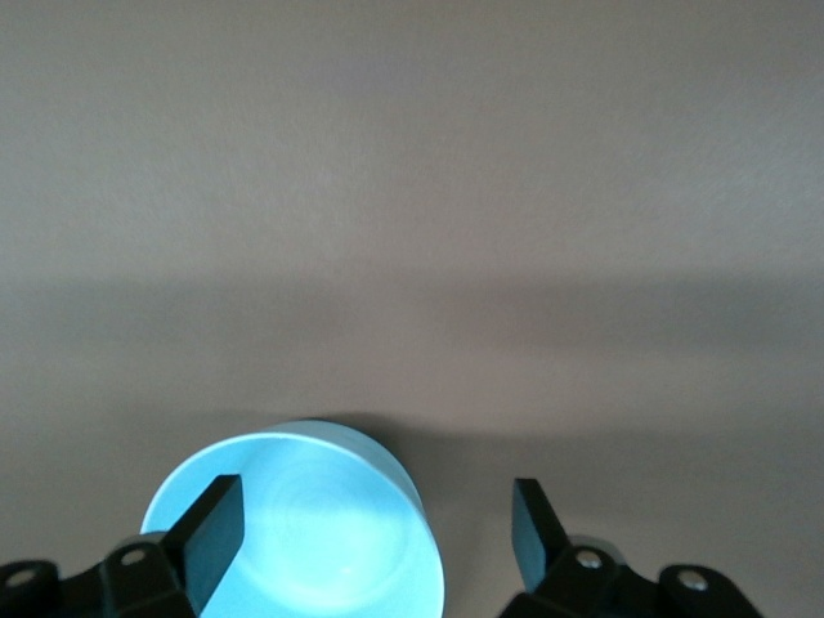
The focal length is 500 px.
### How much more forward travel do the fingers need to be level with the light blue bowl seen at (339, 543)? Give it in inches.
2.3 inches more.

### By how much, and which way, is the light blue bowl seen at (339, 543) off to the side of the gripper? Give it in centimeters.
2.4 centimeters left, roughly.

